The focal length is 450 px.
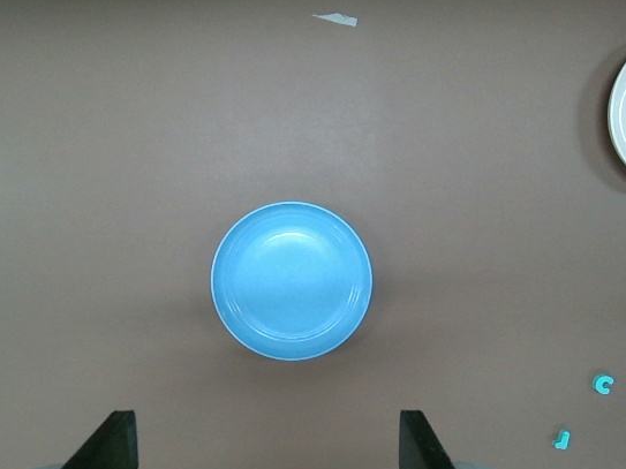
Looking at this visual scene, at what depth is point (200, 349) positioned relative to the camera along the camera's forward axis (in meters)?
0.569

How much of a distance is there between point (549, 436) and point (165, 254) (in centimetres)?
56.2

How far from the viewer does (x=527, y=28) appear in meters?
0.560

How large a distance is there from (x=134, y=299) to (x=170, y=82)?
0.903ft

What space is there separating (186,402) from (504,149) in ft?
1.712

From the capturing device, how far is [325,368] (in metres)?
0.577

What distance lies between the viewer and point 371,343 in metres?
0.577

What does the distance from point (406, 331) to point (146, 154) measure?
1.305 ft

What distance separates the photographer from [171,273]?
0.562 metres

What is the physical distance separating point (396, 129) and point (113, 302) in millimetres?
419

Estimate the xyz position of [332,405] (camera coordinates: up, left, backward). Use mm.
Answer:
(-225, -25, -580)

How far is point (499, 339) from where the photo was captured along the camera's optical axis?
584mm

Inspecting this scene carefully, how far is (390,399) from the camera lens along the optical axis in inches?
22.96

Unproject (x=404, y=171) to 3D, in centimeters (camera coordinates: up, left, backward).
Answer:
(7.9, -11.3, -56.6)

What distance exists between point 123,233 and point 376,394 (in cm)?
38.7

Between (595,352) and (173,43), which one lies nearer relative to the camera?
(173,43)

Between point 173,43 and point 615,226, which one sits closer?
point 173,43

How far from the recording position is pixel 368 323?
0.576 m

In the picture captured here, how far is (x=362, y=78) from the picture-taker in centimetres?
55.7

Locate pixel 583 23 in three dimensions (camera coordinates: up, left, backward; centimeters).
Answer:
(25.7, -33.0, -56.2)
